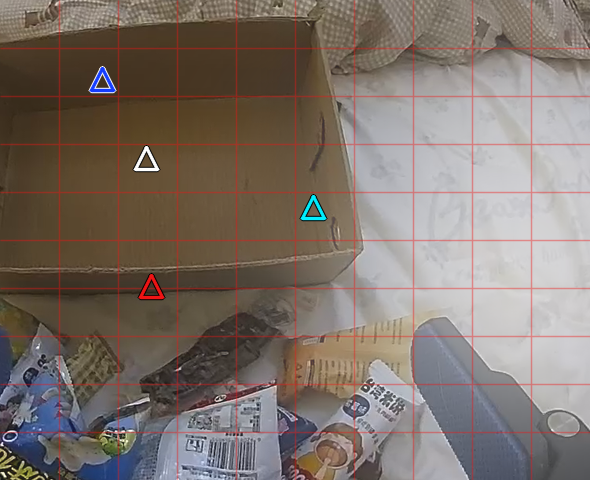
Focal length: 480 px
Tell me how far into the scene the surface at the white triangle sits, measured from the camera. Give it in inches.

15.5 in

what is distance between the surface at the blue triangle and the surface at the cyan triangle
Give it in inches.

8.2 in

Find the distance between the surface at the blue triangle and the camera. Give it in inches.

14.4 in

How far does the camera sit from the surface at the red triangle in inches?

12.6 in

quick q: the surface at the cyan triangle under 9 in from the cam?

No

